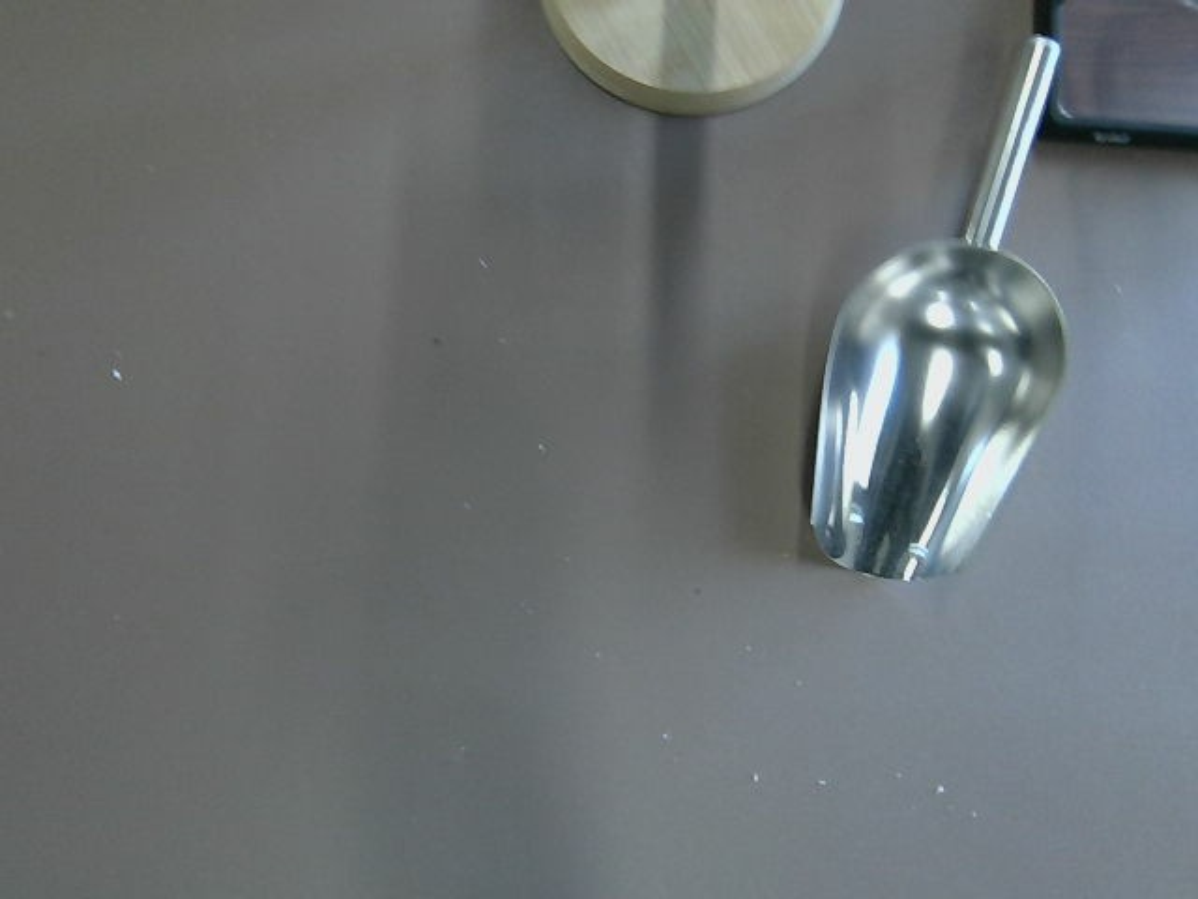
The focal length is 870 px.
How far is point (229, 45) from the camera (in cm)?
42.6
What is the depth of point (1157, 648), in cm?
38.4
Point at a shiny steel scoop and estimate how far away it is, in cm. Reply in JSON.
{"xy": [946, 360], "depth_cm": 37.8}
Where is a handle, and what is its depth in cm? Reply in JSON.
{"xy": [1037, 64], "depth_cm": 36.4}
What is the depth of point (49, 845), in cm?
37.6
